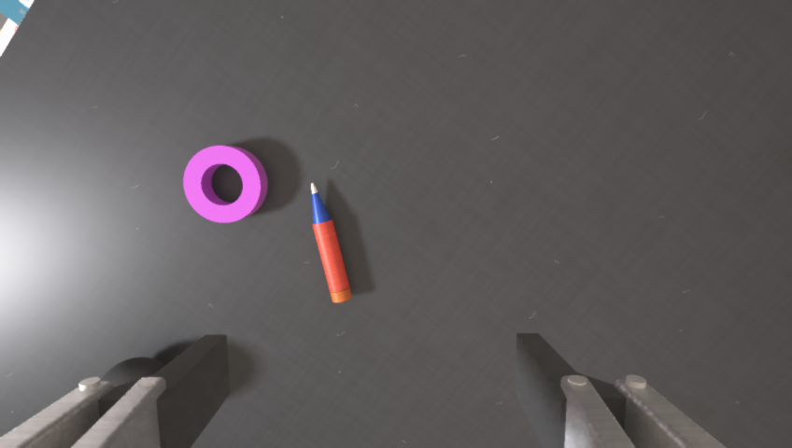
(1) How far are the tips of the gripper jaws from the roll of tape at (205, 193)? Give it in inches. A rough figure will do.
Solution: The roll of tape at (205, 193) is located 10 in from the end effector's fingertips.
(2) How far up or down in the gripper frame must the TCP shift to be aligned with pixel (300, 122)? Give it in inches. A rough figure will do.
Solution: Seen from the wrist camera, pixel (300, 122) sits off the gripper axis vertically, at 4 in up.
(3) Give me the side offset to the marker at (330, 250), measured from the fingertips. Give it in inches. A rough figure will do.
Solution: The horizontal offset in the image from the tool tip to the marker at (330, 250) is 2 in left.
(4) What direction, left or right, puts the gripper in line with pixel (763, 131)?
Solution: Relative to my fingers, pixel (763, 131) is on my right.
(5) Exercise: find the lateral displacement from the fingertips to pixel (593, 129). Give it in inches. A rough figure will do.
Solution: Seen from the wrist camera, pixel (593, 129) is offset from the fingertips by 6 in right.
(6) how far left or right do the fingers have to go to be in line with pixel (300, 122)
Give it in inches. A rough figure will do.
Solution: The side-to-side move that centers the gripper on pixel (300, 122) is 3 in left.
